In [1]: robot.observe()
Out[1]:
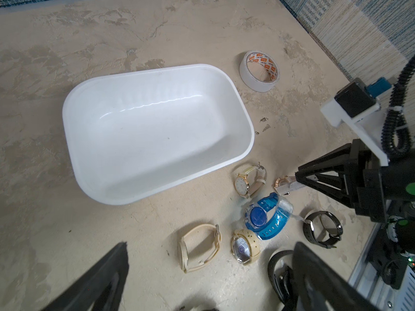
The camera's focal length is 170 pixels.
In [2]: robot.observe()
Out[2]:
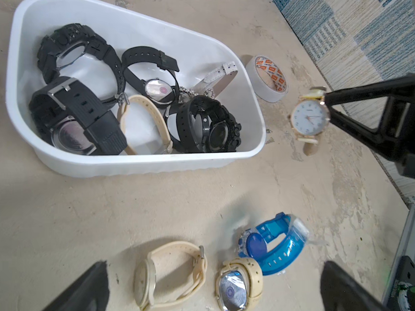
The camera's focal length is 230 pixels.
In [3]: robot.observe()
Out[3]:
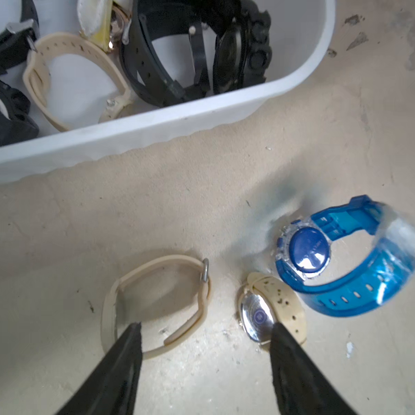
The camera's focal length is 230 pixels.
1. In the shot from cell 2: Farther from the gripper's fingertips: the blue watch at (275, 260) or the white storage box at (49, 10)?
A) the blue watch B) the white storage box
B
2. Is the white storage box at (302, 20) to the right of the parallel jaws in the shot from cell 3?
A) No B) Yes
B
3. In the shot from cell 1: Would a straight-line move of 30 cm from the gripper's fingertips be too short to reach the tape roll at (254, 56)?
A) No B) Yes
B
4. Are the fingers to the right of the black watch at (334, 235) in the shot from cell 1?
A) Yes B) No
B
